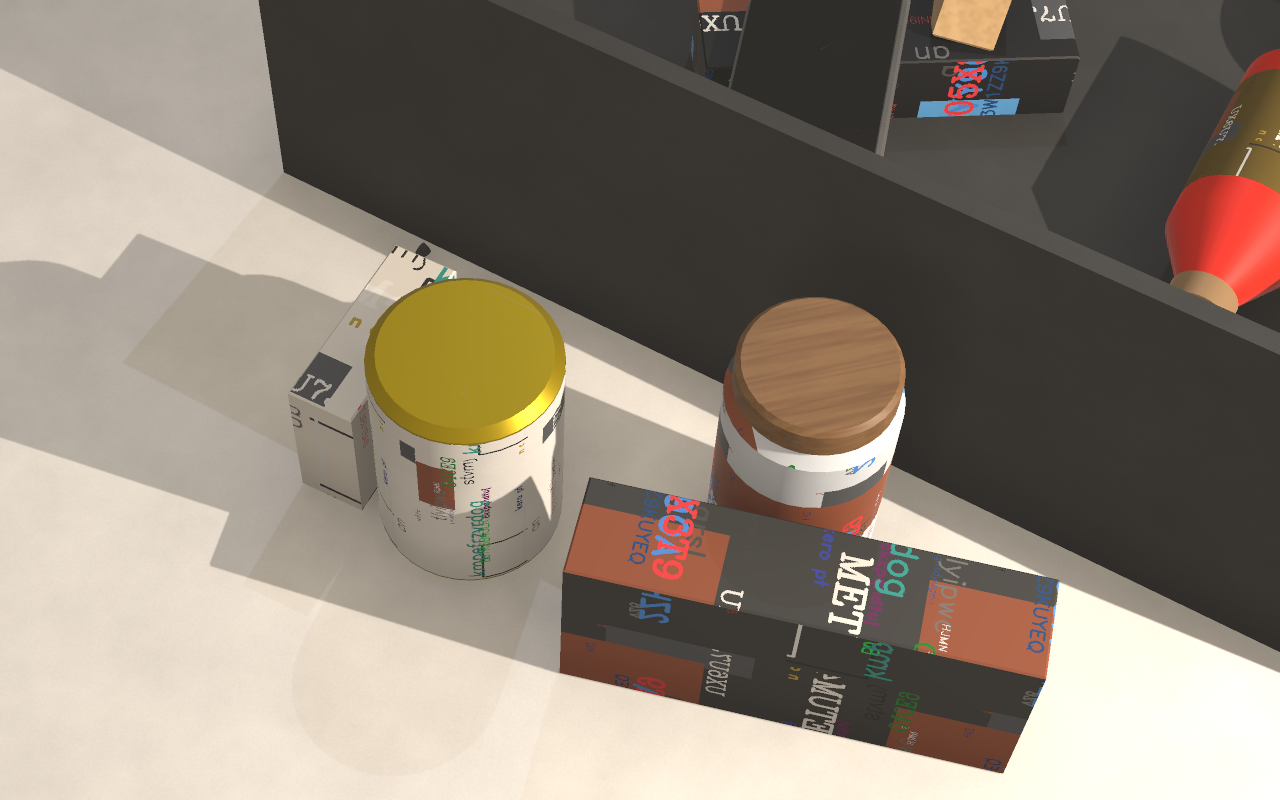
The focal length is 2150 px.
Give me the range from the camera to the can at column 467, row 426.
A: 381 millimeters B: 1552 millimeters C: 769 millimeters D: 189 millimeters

C

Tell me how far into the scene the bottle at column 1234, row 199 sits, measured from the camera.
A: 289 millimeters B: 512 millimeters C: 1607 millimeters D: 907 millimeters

D

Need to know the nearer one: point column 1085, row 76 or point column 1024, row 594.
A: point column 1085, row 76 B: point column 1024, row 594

B

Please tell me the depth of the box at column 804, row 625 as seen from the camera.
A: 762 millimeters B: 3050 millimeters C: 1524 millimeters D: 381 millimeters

A

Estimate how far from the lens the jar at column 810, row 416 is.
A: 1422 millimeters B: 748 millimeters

B

